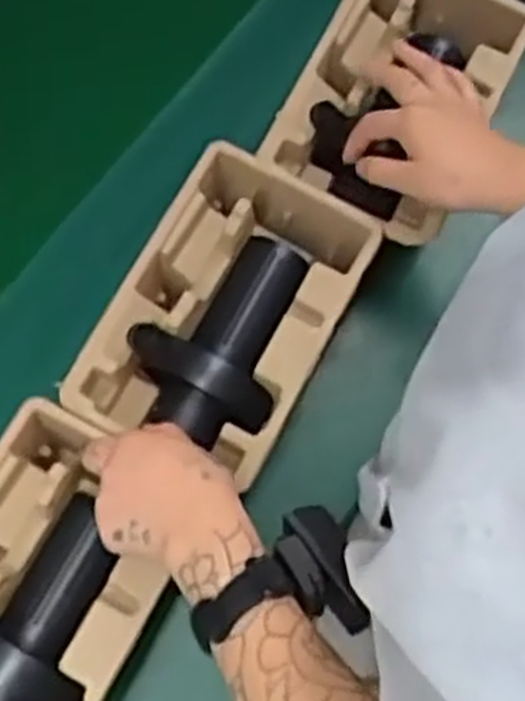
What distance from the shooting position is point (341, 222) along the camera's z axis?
723 mm

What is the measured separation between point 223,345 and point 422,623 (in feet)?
1.24

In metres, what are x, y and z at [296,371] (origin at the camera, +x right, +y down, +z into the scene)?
(0.024, 0.014, 0.664)

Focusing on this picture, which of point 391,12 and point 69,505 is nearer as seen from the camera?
point 69,505

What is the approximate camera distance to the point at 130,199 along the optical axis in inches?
32.29

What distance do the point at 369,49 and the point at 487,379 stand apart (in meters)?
0.45

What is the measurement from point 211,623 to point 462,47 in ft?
1.65

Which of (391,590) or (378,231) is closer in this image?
(391,590)

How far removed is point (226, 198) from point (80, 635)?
0.33 metres

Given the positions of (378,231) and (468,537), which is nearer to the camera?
(468,537)

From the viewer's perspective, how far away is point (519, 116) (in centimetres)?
86.7

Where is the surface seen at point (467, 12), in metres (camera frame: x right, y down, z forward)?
(0.162, -0.268, 0.749)

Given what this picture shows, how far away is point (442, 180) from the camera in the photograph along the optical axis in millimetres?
630

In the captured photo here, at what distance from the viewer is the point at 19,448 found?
0.65 meters

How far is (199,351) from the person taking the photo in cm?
68.0

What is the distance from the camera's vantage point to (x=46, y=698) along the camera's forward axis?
0.63 meters

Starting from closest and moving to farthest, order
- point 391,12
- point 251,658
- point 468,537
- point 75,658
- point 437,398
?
point 468,537
point 437,398
point 251,658
point 75,658
point 391,12

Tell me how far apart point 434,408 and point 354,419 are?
476 mm

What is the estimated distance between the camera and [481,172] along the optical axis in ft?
2.00

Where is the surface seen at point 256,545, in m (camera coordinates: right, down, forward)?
(-0.003, 0.108, 0.537)

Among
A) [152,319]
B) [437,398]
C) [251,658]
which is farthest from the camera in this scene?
[152,319]

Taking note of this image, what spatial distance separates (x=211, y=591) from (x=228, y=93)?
18.73 inches

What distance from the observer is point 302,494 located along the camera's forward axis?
0.88 metres
